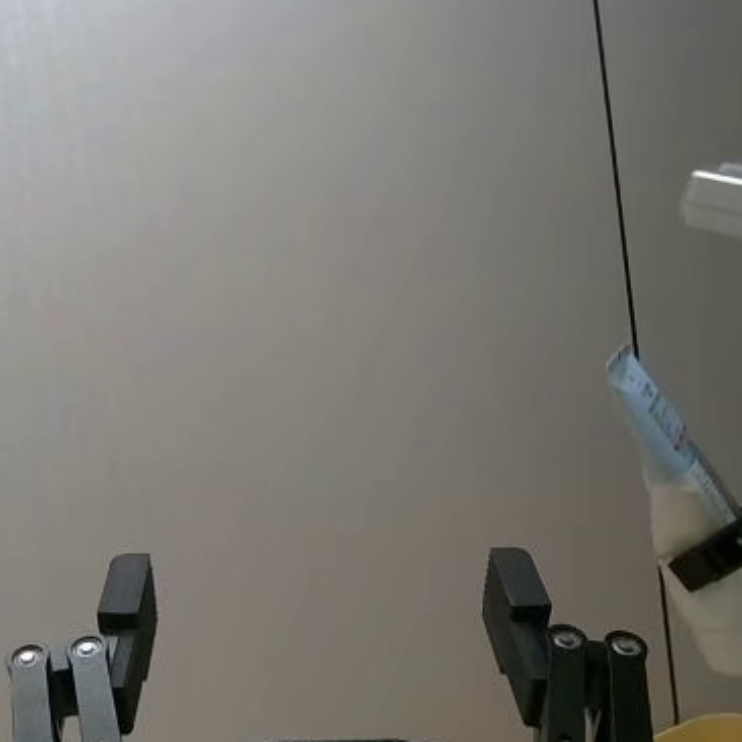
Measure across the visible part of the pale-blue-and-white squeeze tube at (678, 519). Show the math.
True size ~ 3.9 cm
Opposite edges: (652, 535), (726, 493)
Size in pixels = sqrt((726 - 652)**2 + (535 - 493)**2) = 85 px
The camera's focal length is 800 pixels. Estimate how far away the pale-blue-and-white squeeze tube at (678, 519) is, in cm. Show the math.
Distance from the camera = focal length * true size / size in pixels = 800 * 3.9 / 85 = 36.7 cm
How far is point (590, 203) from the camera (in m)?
0.539
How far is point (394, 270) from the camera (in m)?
0.482
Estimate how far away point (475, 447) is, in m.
0.508
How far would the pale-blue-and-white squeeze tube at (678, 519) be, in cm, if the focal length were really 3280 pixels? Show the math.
Distance from the camera = focal length * true size / size in pixels = 3280 * 3.9 / 85 = 150.5 cm
